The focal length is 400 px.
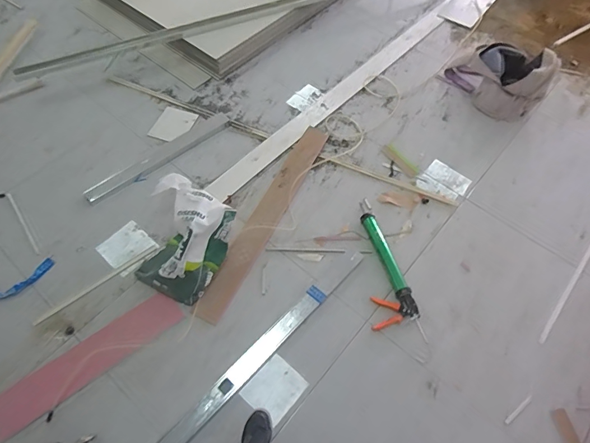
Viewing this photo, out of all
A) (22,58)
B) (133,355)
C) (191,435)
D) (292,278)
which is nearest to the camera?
(191,435)

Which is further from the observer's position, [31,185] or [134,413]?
[31,185]

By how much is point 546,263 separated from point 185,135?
5.359 ft

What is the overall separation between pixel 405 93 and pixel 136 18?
1.582 metres

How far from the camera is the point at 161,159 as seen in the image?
177.7cm

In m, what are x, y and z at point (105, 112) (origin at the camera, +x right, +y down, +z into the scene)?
(-0.914, -0.524, 1.869)

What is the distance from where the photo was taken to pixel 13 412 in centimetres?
111.6

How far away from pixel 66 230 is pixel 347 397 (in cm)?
122.5

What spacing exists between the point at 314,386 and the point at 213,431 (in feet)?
1.185

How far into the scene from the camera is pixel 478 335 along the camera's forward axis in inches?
57.12

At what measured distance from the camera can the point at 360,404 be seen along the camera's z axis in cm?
132.3

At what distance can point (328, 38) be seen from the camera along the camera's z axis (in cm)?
219.3

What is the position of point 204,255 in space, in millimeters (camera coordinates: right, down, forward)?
(-336, 128, 1451)

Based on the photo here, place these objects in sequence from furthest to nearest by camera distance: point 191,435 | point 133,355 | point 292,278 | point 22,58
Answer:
point 22,58 > point 292,278 > point 133,355 > point 191,435

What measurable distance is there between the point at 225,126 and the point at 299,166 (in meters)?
0.420

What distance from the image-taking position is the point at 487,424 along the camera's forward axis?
4.269 feet

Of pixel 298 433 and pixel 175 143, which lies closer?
pixel 298 433

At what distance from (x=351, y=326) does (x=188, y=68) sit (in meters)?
1.495

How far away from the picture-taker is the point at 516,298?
1538 millimetres

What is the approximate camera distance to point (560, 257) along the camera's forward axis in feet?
5.311

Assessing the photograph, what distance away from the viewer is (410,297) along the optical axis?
1494mm

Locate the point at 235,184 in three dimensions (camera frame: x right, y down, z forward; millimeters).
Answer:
(-268, -165, 1748)

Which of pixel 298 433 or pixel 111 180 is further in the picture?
pixel 111 180
